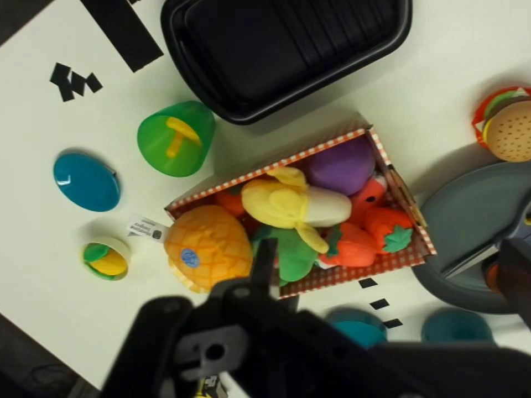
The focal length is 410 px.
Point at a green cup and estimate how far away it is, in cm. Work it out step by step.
Location: (154, 145)
Edge pixels: (144, 158), (214, 123)
Span in pixels = √((214 - 144)² + (158 - 123)²) = 78 px
Real span ≈ 8.9 cm
Distance from the camera = focal length · real span / span in pixels = 410 · 8.9 / 78 = 46.8 cm
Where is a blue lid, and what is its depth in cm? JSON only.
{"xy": [86, 182], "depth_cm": 59.4}
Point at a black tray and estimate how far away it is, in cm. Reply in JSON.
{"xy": [245, 50], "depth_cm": 45.6}
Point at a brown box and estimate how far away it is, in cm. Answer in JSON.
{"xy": [390, 262], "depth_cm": 47.5}
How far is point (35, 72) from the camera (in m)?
0.507
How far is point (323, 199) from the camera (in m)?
0.446
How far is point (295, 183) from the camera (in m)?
0.455
